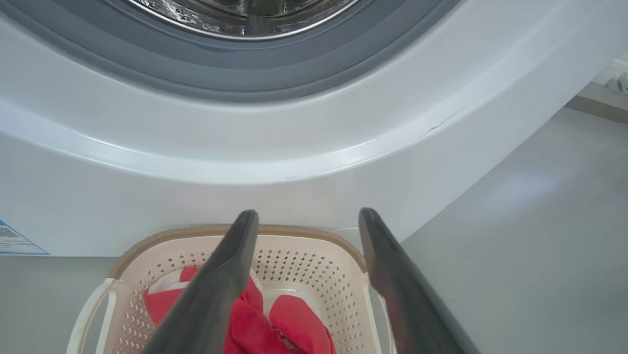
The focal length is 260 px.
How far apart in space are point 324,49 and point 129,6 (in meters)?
0.169

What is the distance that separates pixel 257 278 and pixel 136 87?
0.276 meters

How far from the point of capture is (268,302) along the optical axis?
0.375 m

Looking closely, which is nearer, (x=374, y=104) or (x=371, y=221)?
(x=371, y=221)

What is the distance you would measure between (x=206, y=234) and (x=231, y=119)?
16.0 centimetres

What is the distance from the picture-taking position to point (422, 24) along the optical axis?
0.596ft

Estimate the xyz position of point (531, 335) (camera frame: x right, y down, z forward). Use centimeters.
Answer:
(42.2, 30.7, 48.1)

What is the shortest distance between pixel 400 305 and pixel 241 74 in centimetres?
18.8

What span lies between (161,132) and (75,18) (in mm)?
91

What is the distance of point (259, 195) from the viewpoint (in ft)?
0.932

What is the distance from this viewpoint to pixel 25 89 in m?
0.176

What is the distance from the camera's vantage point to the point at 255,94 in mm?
210

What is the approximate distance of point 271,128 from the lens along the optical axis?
9.36 inches

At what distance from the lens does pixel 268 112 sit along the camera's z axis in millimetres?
224

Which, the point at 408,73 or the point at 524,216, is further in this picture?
the point at 524,216

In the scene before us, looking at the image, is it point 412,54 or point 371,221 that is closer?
point 371,221

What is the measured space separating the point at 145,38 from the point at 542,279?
82.1cm

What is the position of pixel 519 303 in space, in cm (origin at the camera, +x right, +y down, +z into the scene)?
(42.5, 26.1, 52.1)

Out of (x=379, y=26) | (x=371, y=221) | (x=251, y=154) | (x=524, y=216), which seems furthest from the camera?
(x=524, y=216)

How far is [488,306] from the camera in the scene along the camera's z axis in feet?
1.636

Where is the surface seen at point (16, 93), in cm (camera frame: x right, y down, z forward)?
(-21.4, -6.1, 17.7)

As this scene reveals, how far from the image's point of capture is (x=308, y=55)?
197mm

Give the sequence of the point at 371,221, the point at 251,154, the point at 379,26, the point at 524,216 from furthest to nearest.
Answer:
the point at 524,216, the point at 251,154, the point at 379,26, the point at 371,221
